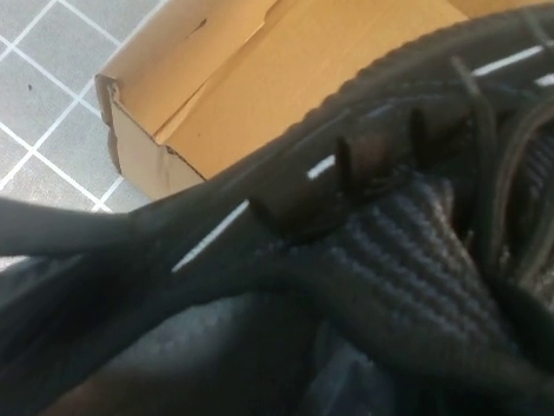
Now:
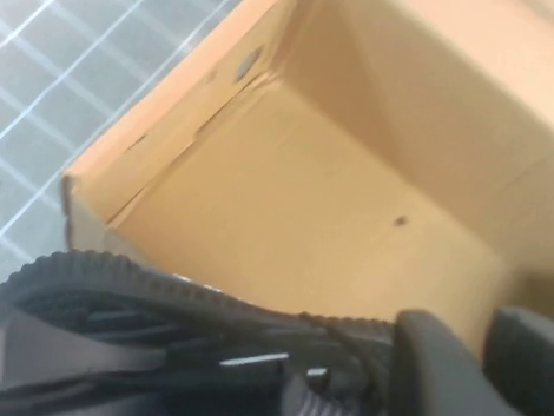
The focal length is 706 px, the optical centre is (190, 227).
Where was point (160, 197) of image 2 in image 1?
[224, 98]
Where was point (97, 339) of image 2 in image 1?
moved
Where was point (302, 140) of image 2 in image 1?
[401, 19]
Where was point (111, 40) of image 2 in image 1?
out of view
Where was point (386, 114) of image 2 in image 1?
out of view
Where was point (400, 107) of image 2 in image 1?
out of view
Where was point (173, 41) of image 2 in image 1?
out of view
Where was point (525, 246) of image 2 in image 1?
out of view
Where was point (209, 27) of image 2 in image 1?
out of view
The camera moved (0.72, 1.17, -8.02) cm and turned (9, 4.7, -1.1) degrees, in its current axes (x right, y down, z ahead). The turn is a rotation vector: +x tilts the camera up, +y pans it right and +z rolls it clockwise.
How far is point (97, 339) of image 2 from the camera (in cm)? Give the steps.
Same point in image 1: it moved, so can't triangulate
Depth ≈ 20.9 cm
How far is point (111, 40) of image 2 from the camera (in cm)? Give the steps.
Same point in image 1: out of view, so can't triangulate
Depth ≈ 53.5 cm
